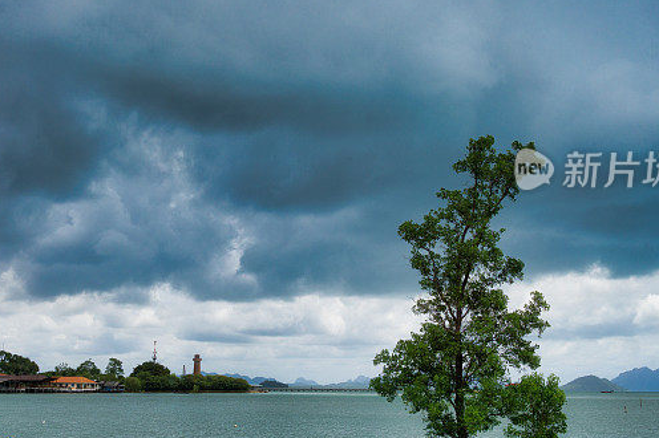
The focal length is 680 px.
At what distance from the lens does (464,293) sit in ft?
144

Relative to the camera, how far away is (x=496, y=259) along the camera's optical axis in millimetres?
43933

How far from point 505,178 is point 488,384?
1277 centimetres

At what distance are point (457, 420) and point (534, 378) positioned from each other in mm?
5544

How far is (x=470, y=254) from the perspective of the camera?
43244 mm

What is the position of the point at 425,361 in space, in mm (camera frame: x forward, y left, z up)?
(42805, -5762, -8614)

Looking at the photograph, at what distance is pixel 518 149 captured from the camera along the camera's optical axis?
146 ft

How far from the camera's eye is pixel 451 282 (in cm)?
4459

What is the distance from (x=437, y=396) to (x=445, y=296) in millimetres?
6042

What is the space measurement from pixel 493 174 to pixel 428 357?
1231 centimetres

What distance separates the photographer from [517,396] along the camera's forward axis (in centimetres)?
4394

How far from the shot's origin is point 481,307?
4389 cm

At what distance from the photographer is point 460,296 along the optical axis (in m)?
43.7

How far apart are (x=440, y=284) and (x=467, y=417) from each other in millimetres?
7998

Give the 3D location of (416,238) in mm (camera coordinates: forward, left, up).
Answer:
(44537, -5507, -1201)

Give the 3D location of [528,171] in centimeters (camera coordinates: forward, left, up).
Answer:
(4413, -1246, 302)

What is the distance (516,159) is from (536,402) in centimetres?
1523

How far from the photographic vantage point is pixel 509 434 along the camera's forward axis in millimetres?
48954
